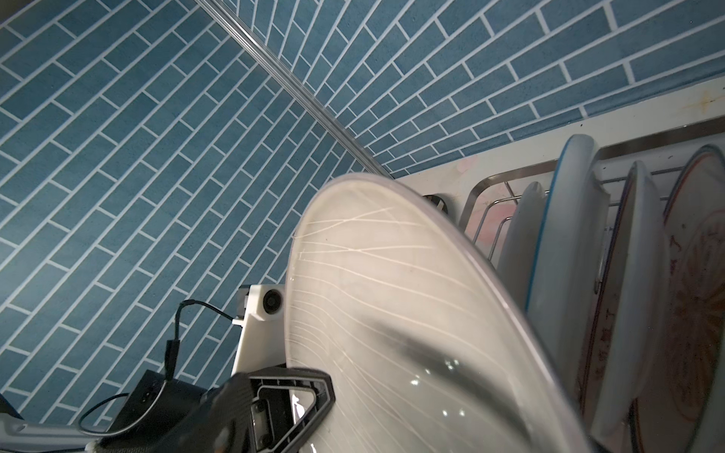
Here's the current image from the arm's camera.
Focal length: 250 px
I'd like to know the distance between the point at (77, 202) and the point at (319, 234).
A. 2800 millimeters
B. 1397 millimeters
C. 697 millimeters
C
what is distance of the point at (343, 53) to the camera
A. 847 millimeters
B. 582 millimeters
B
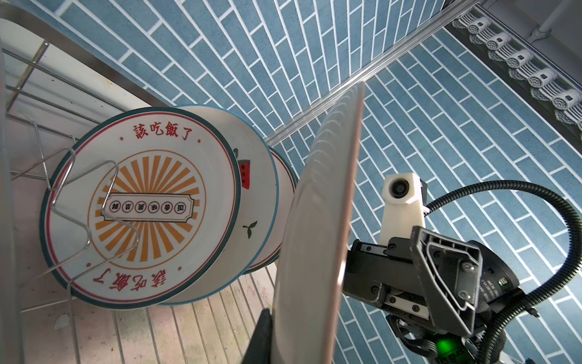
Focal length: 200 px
I'd like to know the distance between the point at (519, 231) and the point at (428, 284).
A. 671 millimeters
B. 465 millimeters
A
what is distance of the point at (242, 106) to the camera
A. 1209 millimeters
B. 641 millimeters
C. 2279 millimeters
B
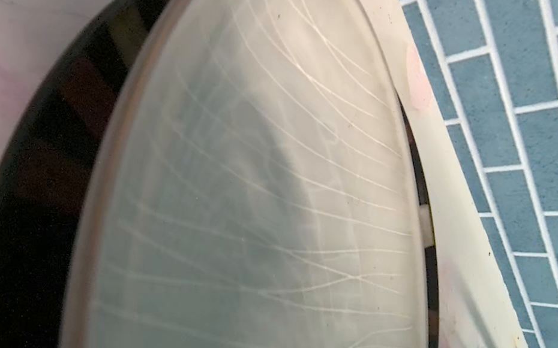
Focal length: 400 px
I'd like to know the distance between the point at (533, 1) and the point at (414, 61).
A. 173 millimeters
B. 313 millimeters
C. 95 millimeters
C
what is distance of the point at (442, 41) to the camera
A. 81 millimeters
B. 168 millimeters
C. 349 millimeters
D. 39 millimeters
C
